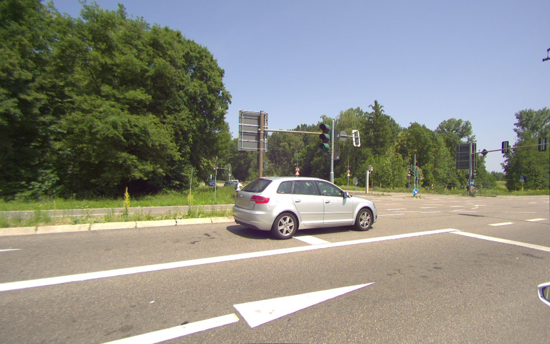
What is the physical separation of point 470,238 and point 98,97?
21.6 meters

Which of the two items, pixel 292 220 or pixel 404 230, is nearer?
pixel 292 220

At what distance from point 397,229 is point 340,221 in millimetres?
1708

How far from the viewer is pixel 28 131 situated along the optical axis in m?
22.1

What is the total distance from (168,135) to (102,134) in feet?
20.9

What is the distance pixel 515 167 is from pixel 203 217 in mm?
96119

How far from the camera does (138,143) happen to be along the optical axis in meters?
20.5

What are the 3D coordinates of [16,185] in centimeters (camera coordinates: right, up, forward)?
(-1728, -75, 1873)

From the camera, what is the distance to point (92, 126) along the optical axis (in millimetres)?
17482

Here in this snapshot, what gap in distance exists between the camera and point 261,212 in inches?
244

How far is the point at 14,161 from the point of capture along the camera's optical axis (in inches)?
749

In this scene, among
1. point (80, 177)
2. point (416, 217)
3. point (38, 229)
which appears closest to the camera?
point (38, 229)

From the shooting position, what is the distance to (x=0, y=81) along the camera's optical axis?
16.4 m

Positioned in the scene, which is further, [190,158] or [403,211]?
[190,158]

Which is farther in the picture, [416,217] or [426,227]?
[416,217]

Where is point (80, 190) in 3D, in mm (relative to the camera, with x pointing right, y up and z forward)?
(-15109, -1205, 21642)

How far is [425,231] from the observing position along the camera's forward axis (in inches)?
295

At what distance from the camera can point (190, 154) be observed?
3079 cm

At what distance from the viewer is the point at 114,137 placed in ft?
65.0

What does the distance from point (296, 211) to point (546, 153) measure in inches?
3838

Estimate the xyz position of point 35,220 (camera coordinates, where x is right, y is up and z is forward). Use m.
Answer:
(-5.74, -1.07, 6.71)

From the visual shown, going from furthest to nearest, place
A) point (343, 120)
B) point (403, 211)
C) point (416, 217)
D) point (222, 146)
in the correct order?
point (343, 120) > point (222, 146) > point (403, 211) > point (416, 217)

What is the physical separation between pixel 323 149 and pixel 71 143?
17.8m
